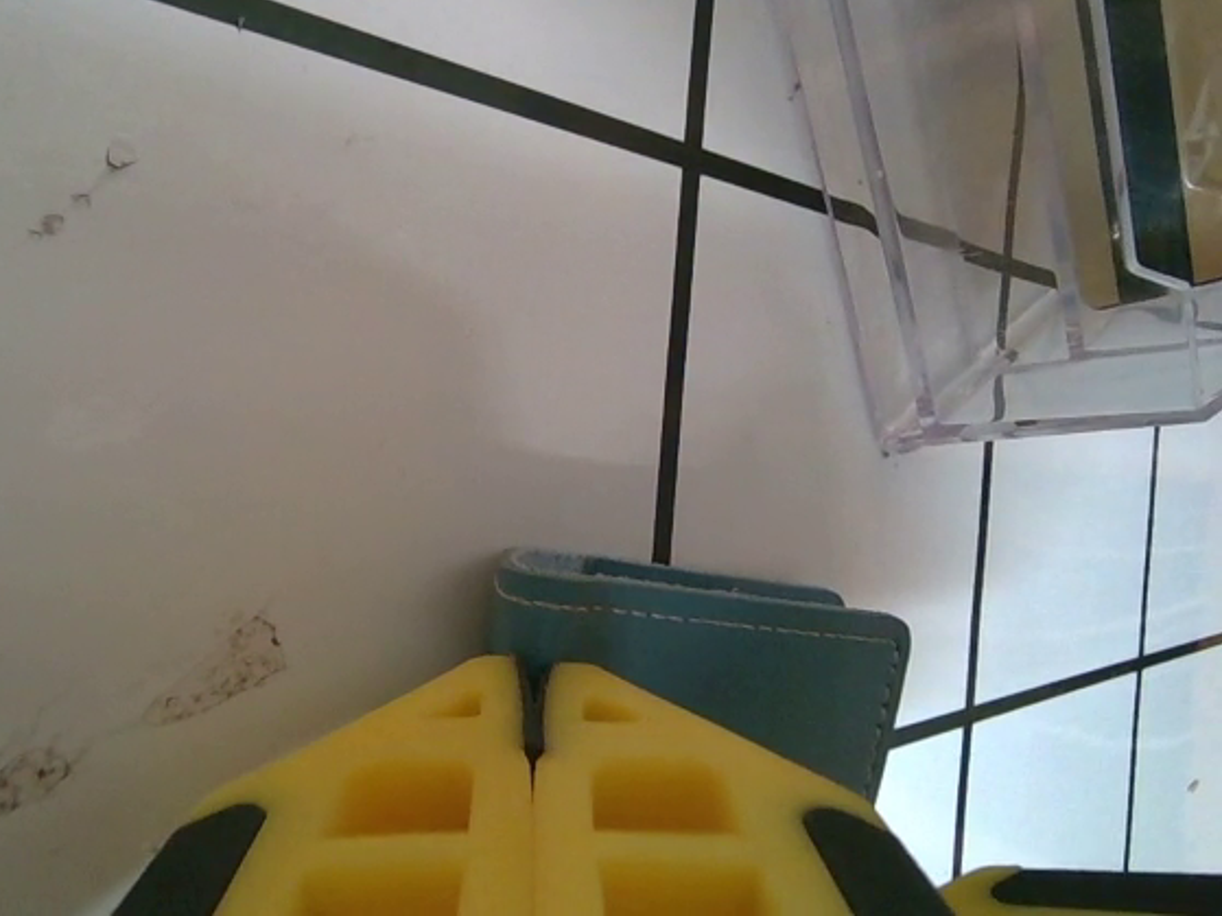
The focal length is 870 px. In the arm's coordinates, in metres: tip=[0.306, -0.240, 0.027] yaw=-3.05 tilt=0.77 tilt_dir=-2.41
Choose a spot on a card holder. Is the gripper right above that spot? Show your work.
Card holder: at (742, 643)
Going straight down, the gripper lands at: (441, 665)
Gap right in the picture ~ 0.027 m
Gap up in the picture ~ 0.004 m
Picture right, in the arm's axes = (cos(yaw), sin(yaw)) = (cos(-3.05), sin(-3.05)) = (-0.996, -0.091)
Picture up, in the arm's axes = (-sin(yaw), cos(yaw)) = (0.091, -0.996)
Move = gap right * picture right + gap up * picture up = 0.027 * (-0.996, -0.091) + 0.004 * (0.091, -0.996) = (-0.027, -0.006) m
Target = tip + move = (0.306, -0.240) + (-0.027, -0.006) = (0.279, -0.246) m
Length of the move = sqrt((-0.027)**2 + (-0.006)**2) = 0.028 m
Lined up (within 0.02 m)? 0.028 >= 0.02, so no
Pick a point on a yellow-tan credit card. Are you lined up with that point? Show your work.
Yellow-tan credit card: at (1199, 173)
Going straight down, the gripper lands at: (441, 665)
Gap right in the picture ~ 0.129 m
Gap up in the picture ~ 0.070 m
Picture right, in the arm's axes = (cos(yaw), sin(yaw)) = (cos(-3.05), sin(-3.05)) = (-0.996, -0.091)
Picture up, in the arm's axes = (-sin(yaw), cos(yaw)) = (0.091, -0.996)
Move = gap right * picture right + gap up * picture up = 0.129 * (-0.996, -0.091) + 0.070 * (0.091, -0.996) = (-0.122, -0.081) m
Target = tip + move = (0.306, -0.240) + (-0.122, -0.081) = (0.184, -0.321) m
Length of the move = sqrt((-0.122)**2 + (-0.081)**2) = 0.146 m
Lined up (within 0.02 m)? 0.146 >= 0.02, so no
